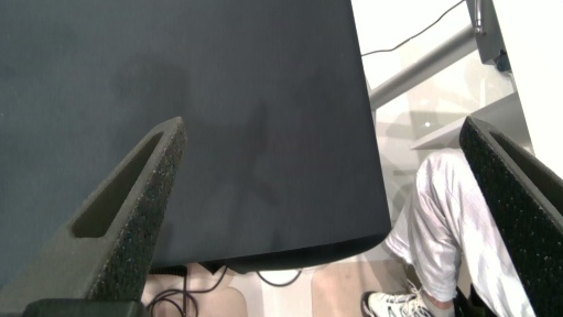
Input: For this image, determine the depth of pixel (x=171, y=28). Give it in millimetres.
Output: Approximately 353 mm.
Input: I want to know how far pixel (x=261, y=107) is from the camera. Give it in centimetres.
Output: It's roughly 37.0 cm from the lens.
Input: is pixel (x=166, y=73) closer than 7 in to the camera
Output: no
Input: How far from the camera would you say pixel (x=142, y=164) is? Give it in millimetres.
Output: Pixel (x=142, y=164) sits about 99 mm away.
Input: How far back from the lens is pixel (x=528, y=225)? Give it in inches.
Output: Maybe 3.4 in.
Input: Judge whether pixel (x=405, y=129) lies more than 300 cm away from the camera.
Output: no
